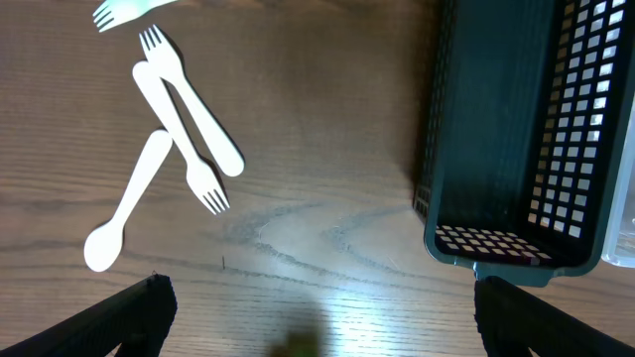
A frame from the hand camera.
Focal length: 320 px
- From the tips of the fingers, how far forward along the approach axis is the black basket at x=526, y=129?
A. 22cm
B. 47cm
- A. 22cm
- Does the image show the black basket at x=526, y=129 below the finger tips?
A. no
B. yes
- A. no
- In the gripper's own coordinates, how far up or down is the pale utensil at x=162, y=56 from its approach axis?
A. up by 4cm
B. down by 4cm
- A. up by 4cm
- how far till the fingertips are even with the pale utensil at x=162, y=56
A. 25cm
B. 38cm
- A. 25cm
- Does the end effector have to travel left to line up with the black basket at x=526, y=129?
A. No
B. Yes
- A. No
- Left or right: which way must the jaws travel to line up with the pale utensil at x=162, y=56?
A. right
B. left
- B. left
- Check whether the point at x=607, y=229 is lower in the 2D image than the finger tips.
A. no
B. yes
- A. no
